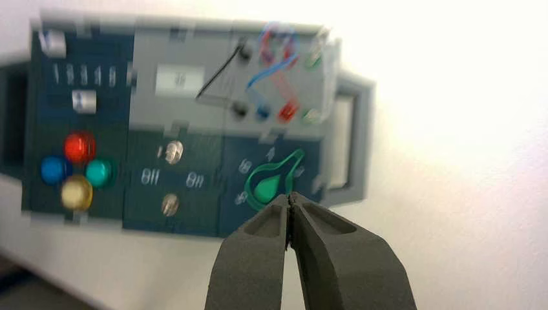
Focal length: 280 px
Give the depth of pixel (x=467, y=184) relative to the camera. I need it in cm. -> 28.0 cm.
Compute the depth of the green knob @ (x=268, y=186) in camera coordinates. I need it in cm. -> 26.7 cm.
At what distance from the camera does pixel (x=542, y=123) appear? I need it in cm. -> 28.1 cm.
Say whether pixel (x=70, y=272) is located less than 60 cm from the camera that shot this. Reply YES or NO. -> YES.
